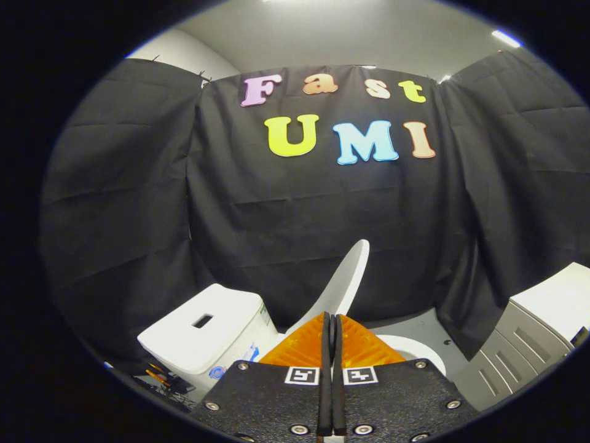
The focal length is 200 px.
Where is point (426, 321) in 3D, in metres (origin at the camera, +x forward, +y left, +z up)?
(0.873, -0.757, -0.696)

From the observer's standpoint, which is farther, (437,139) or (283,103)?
(283,103)

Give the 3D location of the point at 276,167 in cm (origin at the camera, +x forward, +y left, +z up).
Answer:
(113.6, 11.5, 35.6)

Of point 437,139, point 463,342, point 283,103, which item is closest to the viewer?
point 463,342

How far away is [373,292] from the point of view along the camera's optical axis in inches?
41.76

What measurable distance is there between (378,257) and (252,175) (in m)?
0.906

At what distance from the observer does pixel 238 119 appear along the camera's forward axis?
1.143 meters

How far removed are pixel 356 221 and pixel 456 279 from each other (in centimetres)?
76.4

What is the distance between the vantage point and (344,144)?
1081 mm

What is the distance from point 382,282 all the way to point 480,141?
1.131 metres

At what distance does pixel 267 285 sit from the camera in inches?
44.87

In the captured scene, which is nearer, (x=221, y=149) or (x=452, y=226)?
(x=452, y=226)

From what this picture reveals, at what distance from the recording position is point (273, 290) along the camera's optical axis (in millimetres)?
1138

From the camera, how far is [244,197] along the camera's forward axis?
1143 mm

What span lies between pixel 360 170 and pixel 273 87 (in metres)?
0.964

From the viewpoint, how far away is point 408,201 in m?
1.013

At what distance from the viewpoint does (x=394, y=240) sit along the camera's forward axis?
1.032m
